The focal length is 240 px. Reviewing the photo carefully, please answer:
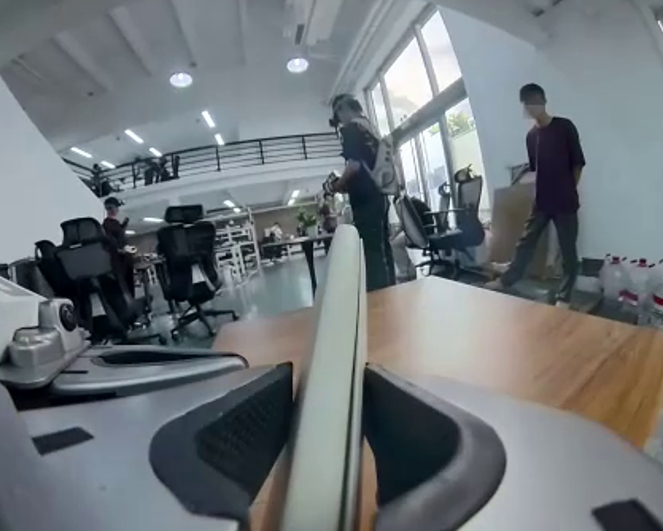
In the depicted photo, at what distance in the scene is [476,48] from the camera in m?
2.04

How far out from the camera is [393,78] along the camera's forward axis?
13.953 feet

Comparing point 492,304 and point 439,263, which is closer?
point 492,304

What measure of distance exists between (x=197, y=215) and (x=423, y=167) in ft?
12.93

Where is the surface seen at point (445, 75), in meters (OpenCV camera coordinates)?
(1.843, -3.020, 2.977)

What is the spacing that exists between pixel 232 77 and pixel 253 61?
669 millimetres

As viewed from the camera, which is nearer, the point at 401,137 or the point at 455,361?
the point at 455,361

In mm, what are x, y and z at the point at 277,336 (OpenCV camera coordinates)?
(-176, 232, 762)

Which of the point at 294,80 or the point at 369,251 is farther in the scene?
the point at 294,80

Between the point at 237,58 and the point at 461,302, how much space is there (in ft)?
22.18

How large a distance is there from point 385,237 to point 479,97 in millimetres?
2458

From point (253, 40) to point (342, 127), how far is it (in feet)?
16.24

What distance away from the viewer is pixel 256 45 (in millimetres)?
4025

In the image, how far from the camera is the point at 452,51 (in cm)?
265.5

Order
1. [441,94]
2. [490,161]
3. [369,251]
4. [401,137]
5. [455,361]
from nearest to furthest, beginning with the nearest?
[455,361]
[369,251]
[490,161]
[441,94]
[401,137]

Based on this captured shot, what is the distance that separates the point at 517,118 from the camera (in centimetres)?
195.3

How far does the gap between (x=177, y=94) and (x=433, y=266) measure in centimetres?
712.6

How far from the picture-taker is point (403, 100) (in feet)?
13.73

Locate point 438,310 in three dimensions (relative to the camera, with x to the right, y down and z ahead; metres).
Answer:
(0.351, 0.152, 0.752)

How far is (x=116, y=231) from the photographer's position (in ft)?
8.14

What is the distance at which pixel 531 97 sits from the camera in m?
1.14

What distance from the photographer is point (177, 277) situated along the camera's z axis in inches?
72.75

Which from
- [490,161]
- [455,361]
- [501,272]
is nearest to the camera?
[455,361]
